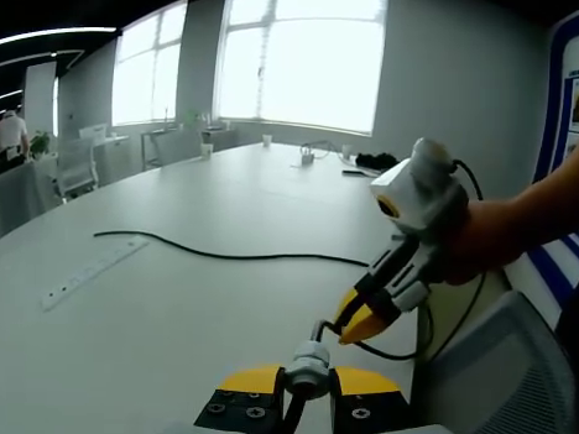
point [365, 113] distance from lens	222.8 centimeters
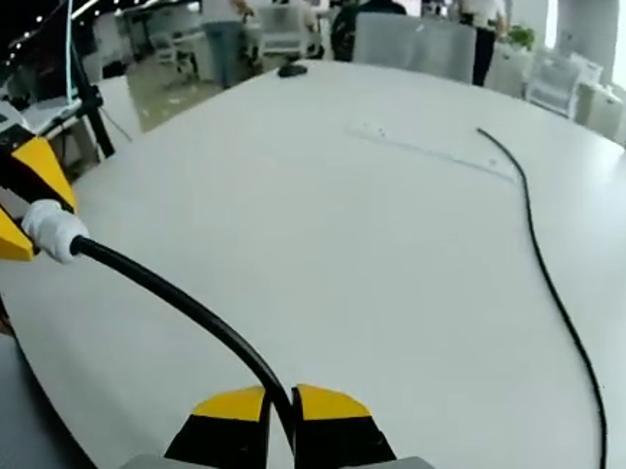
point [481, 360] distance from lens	21.7 centimeters
